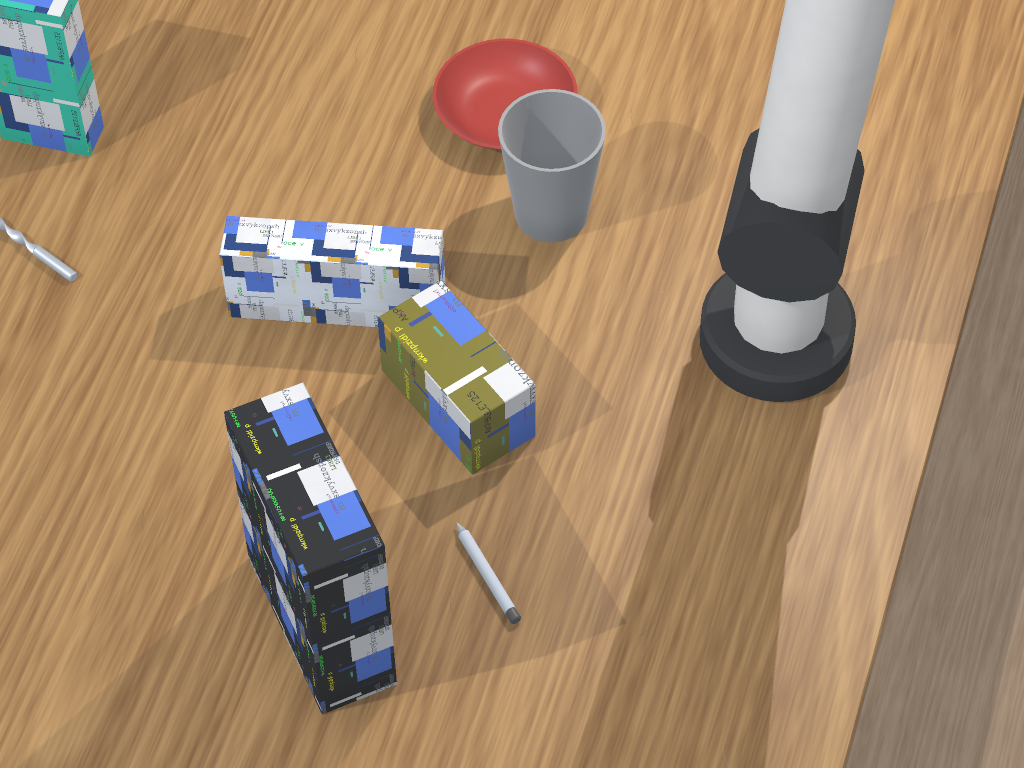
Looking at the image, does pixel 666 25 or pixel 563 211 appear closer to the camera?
pixel 563 211

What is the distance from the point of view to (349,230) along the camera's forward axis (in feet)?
7.174

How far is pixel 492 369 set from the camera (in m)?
2.122

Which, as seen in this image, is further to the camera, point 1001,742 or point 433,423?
point 1001,742

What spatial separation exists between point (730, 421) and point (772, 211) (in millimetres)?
223

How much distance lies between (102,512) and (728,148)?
626 millimetres

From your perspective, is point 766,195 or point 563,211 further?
point 563,211

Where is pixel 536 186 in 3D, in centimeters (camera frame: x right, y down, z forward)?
(2.0, -16.0, 221.2)

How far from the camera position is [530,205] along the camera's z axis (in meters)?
2.243

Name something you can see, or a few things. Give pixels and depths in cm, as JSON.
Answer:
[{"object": "cup", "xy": [551, 144], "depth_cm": 228.0}, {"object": "pen", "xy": [488, 575], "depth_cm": 209.1}]

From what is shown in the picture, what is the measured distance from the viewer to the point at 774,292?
82.17 inches

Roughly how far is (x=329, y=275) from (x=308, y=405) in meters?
0.258

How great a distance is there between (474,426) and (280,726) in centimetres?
27.4

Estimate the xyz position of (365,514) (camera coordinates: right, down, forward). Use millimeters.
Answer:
(-102, 91, 1895)

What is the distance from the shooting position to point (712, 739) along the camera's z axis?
201.9 cm

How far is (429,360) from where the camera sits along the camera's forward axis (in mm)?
2127

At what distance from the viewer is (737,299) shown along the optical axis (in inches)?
85.20

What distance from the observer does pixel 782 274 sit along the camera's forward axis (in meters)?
2.067
